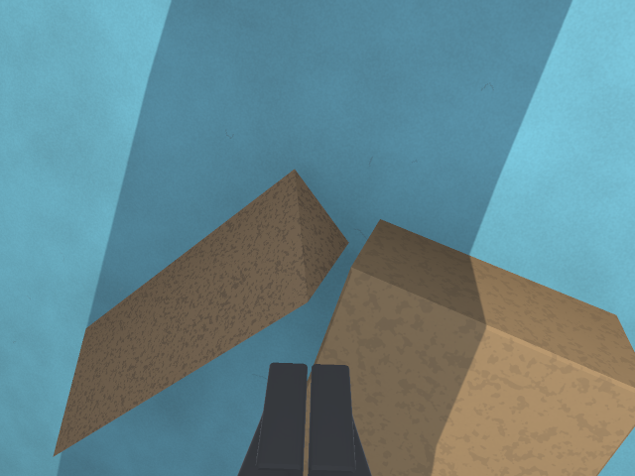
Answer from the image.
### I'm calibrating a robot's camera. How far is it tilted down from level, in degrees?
64°

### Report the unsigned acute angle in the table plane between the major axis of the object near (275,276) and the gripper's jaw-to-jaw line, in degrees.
40°

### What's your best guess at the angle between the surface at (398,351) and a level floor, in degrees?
0°

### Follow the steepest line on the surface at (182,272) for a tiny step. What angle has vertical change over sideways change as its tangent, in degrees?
56°

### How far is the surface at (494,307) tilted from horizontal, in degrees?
90°

